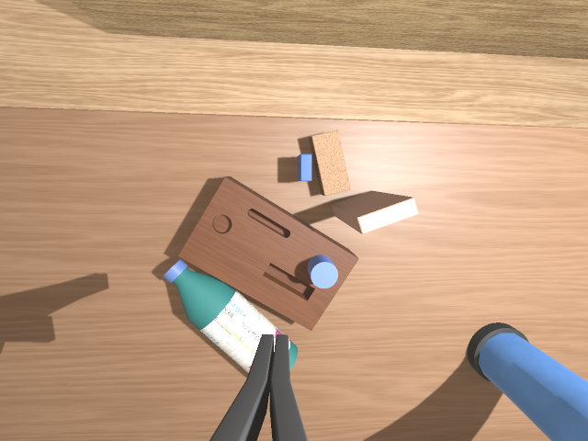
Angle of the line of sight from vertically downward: 9 degrees
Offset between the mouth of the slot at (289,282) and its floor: 1.9 centimeters
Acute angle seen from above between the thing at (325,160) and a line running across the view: 77 degrees
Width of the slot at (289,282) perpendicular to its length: 1.9 centimeters
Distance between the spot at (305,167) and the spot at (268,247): 10.8 centimeters
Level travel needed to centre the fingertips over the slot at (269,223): 1.8 centimeters
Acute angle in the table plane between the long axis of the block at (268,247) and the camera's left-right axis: 32 degrees
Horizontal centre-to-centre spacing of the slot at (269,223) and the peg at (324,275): 8.5 centimeters
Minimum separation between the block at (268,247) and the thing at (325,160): 4.4 centimeters
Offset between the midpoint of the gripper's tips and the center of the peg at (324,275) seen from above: 7.1 centimeters
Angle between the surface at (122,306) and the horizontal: 0 degrees
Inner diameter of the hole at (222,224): 2.3 centimeters
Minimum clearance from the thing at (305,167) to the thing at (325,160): 0.7 centimeters
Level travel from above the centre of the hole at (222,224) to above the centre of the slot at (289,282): 11.1 centimeters
